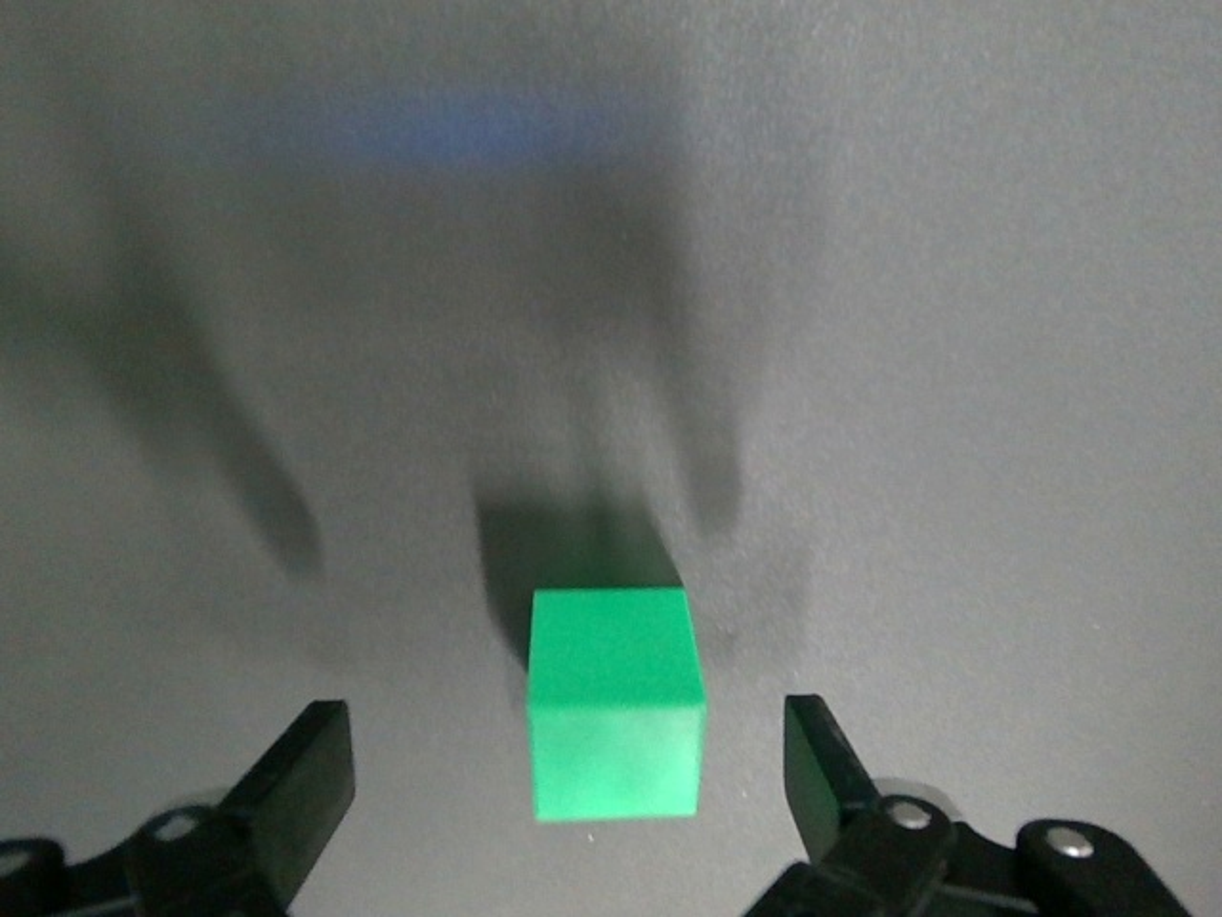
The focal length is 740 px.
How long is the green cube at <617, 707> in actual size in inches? 1.9 in
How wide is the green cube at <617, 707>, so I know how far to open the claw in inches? 1.3 in
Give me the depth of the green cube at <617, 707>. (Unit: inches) 5.6 in
